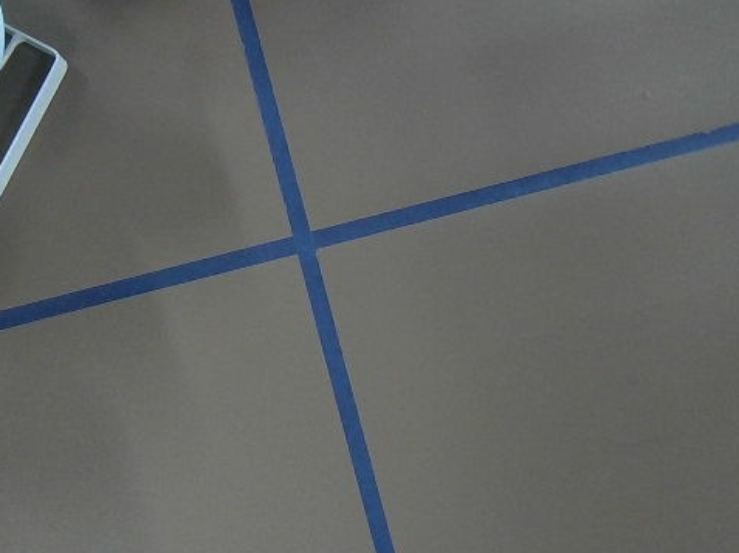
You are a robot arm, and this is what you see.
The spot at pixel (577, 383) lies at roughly 402 millimetres from the camera.
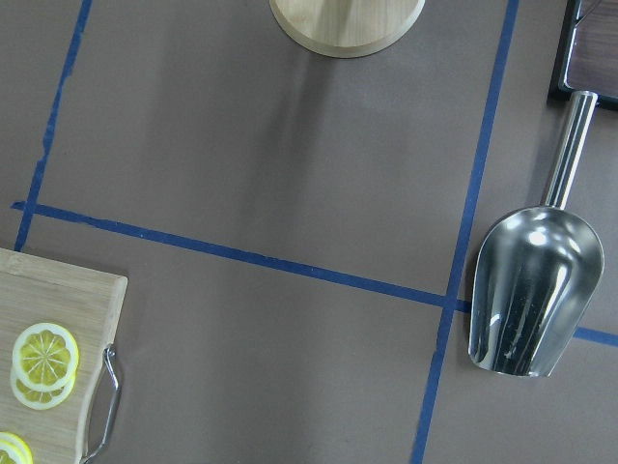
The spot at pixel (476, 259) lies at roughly 399 millimetres from the camera.
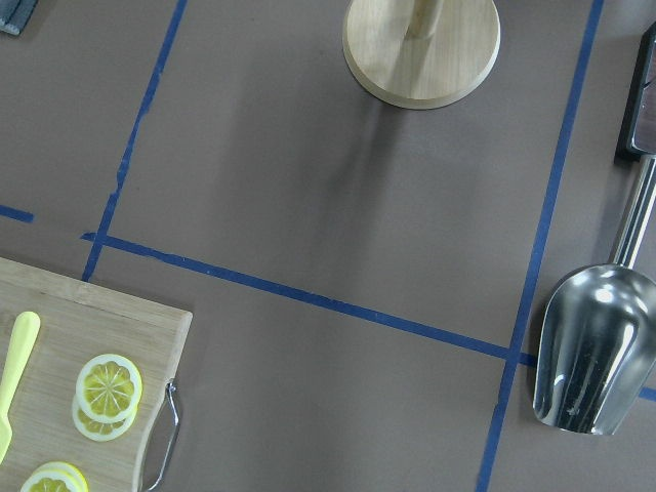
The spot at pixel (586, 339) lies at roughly 387 millimetres from the camera.
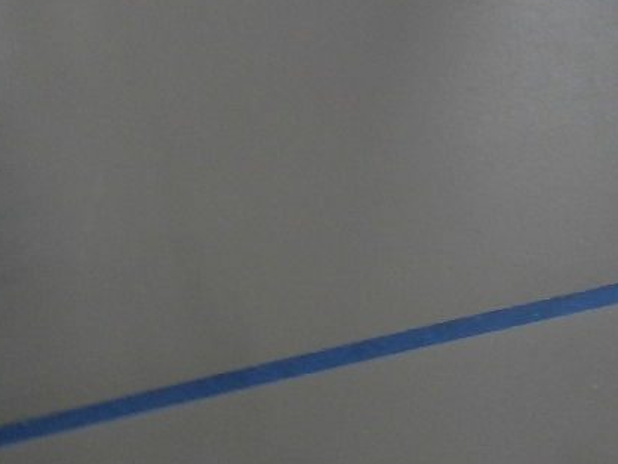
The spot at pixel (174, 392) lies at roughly 370 millimetres from the camera.
